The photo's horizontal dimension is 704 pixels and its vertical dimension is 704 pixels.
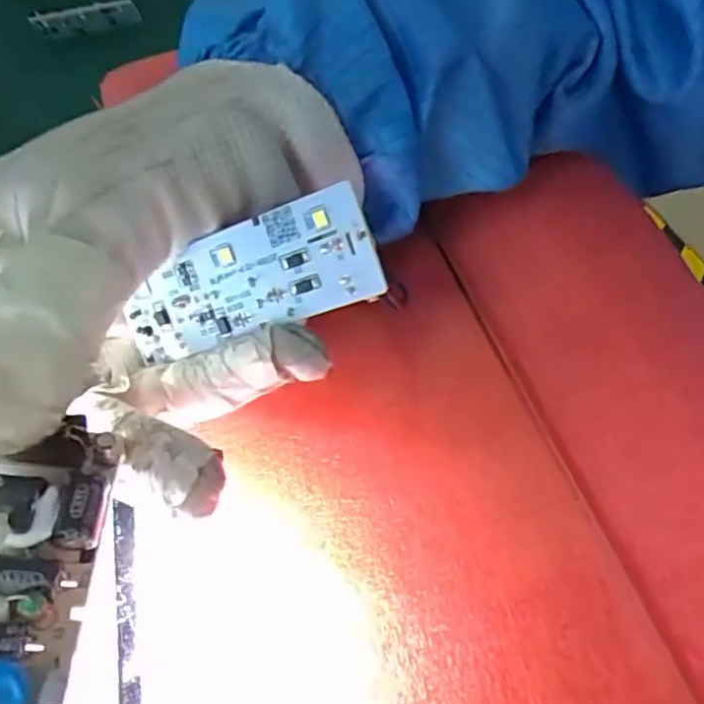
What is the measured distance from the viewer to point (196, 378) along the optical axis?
142 millimetres

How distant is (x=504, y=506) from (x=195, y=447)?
0.080 meters

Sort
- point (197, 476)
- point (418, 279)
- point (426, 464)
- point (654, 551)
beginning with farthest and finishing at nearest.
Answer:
point (418, 279) > point (426, 464) > point (654, 551) > point (197, 476)

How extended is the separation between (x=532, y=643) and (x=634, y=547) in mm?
35

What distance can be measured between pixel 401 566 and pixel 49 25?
16.42 inches

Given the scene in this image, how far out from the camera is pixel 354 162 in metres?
0.168

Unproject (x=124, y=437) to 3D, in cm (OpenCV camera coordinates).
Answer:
(-4.7, 1.8, 12.8)

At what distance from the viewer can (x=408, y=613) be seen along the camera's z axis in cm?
14.7

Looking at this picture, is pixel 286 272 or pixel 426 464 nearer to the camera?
pixel 286 272

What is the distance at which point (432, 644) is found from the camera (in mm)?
142

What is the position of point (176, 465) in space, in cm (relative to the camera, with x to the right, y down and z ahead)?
(-3.5, 2.3, 12.5)

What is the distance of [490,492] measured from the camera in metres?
0.162

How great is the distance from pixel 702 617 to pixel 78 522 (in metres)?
0.133

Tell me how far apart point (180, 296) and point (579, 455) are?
0.111 meters

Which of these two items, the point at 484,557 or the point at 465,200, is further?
the point at 465,200

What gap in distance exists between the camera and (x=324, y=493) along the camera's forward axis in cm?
16.9

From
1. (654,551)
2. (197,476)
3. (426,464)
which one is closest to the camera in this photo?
(197,476)

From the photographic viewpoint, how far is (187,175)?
0.133 m

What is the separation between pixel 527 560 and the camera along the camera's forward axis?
0.150 m

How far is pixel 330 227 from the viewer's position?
5.12 inches

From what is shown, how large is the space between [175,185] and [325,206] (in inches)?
1.27

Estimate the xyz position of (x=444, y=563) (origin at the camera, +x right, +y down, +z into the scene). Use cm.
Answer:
(2.3, 5.2, 15.3)

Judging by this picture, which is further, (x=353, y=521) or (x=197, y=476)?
(x=353, y=521)
